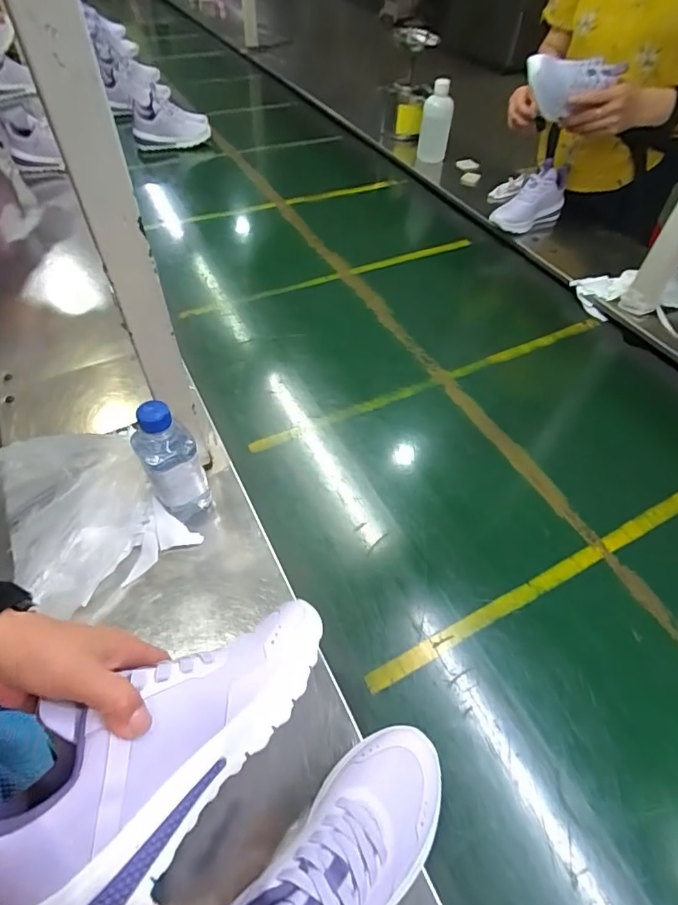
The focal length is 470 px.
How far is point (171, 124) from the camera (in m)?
1.29
